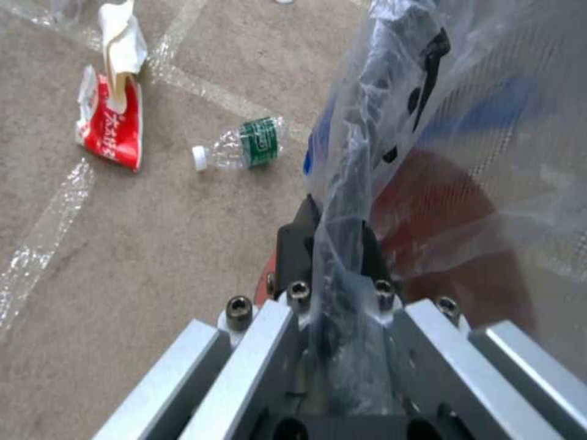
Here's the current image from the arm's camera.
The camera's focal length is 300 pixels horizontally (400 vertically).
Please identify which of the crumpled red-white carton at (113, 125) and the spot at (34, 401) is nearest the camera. The spot at (34, 401) is closest.
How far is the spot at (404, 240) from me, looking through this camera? Roughly 201 mm.
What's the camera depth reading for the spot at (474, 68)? About 139 mm.
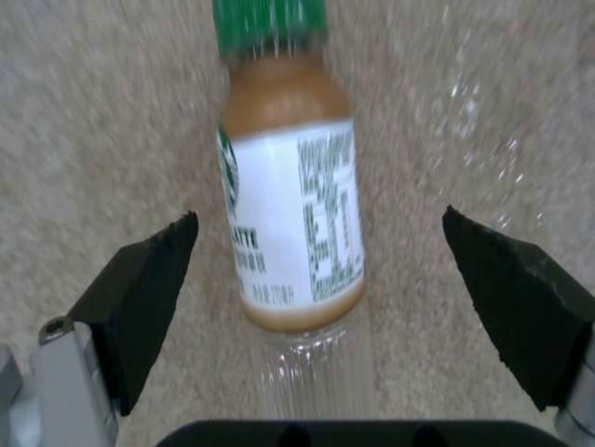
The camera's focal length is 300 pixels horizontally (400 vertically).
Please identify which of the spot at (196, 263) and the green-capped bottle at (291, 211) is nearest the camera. The green-capped bottle at (291, 211) is closest.
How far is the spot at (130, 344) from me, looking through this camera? Roughly 79 mm.
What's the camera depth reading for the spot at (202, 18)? About 128 mm.
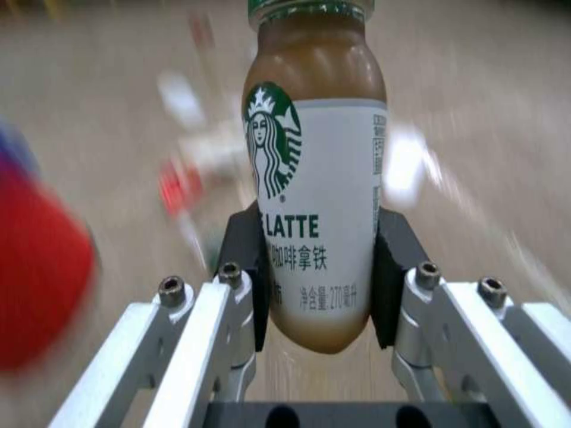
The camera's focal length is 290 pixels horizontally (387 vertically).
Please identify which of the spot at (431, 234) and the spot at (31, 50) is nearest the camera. The spot at (431, 234) is closest.
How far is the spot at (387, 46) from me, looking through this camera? Roughly 1389 mm.
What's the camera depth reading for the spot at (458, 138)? About 918 mm.
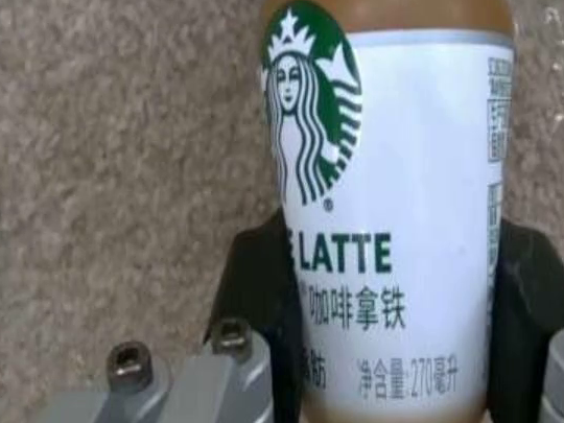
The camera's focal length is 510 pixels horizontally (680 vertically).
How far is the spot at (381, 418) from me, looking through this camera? Roughly 96 mm.
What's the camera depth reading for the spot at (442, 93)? About 85 mm.
